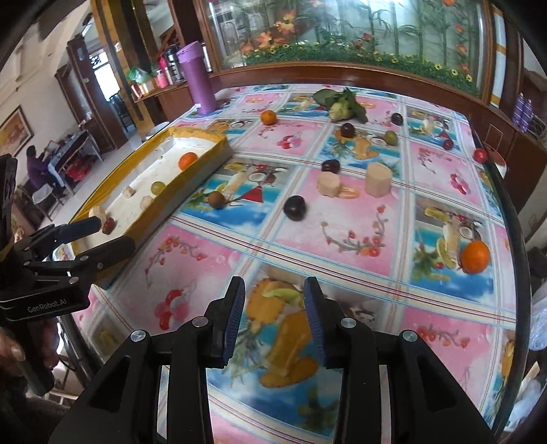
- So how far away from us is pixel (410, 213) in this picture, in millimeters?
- 206 millimeters
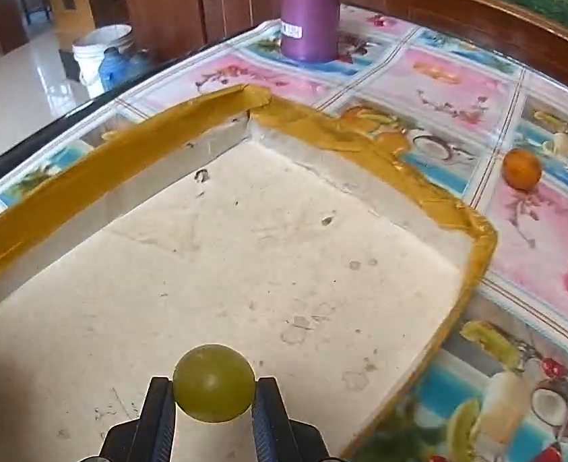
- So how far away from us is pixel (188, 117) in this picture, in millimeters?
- 241 millimeters
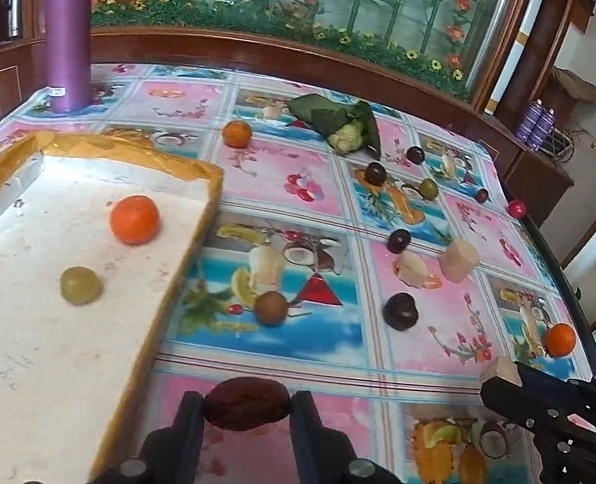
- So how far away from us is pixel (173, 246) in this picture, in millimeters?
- 238 millimeters
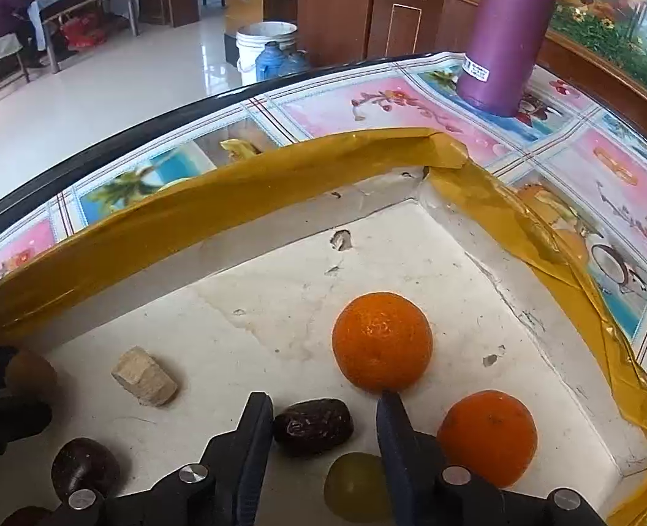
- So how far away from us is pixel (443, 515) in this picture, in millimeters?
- 64 millimeters
